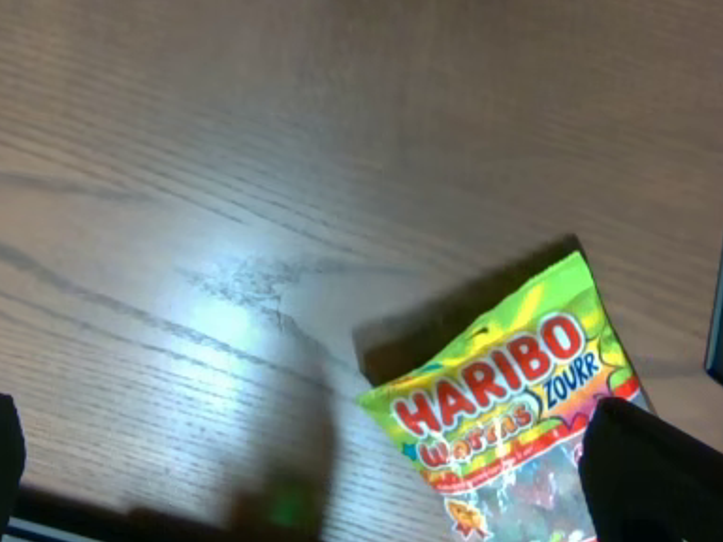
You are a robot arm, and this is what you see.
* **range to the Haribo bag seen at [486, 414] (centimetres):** 32.3
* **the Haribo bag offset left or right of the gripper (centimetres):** right: 10.2
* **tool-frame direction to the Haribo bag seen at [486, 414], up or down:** down
